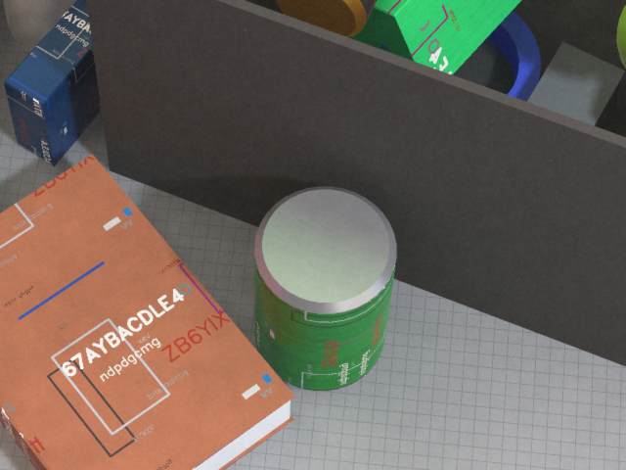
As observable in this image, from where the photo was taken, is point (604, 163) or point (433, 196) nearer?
point (604, 163)

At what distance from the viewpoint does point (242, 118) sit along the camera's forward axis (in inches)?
40.83

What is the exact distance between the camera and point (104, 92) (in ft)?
3.521

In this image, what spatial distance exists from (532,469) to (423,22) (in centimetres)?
25.2

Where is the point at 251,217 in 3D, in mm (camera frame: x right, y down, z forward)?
(-35, -10, 1132)

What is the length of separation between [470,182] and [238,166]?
15.0 cm

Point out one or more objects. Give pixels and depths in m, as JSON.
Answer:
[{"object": "can", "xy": [323, 287], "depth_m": 1.000}]

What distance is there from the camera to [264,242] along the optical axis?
1.011 m

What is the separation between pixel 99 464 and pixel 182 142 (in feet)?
0.608

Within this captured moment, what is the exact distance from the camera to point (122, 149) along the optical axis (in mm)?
1123

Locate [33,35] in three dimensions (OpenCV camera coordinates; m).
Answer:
(-0.167, -0.119, 1.171)

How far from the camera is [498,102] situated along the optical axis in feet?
3.034

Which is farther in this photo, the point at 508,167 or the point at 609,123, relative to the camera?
the point at 609,123

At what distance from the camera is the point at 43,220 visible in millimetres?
1099

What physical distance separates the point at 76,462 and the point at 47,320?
8.5cm

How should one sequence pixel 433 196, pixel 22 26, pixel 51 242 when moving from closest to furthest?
pixel 433 196 < pixel 51 242 < pixel 22 26

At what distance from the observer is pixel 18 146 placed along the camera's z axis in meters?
1.160

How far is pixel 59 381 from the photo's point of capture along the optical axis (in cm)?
105.4
